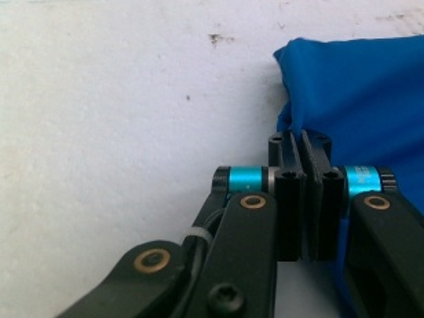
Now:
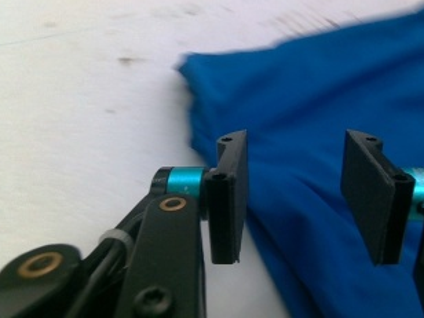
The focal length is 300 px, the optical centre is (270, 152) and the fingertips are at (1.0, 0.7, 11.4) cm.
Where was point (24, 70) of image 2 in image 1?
[103, 32]
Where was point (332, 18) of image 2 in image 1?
out of view
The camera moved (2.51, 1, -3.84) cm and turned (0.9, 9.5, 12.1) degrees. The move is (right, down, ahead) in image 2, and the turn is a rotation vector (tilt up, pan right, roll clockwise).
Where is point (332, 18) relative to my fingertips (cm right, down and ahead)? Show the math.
In image 1: out of view, so can't triangulate
Depth by eye ≈ 27.9 cm
Right of the camera = (x - centre x) · depth / focal length = (332 - 270) · 27.9 / 300 = 5.8 cm
Down from the camera = (y - centre y) · depth / focal length = (18 - 152) · 27.9 / 300 = -12.5 cm
From the fingertips = (right, down, depth) - fingertips = (5.8, -12.5, 27.9) - (1.0, 0.7, 11.4) = (4.8, -13.2, 16.5) cm
Would the fingertips close on that exact spot? no
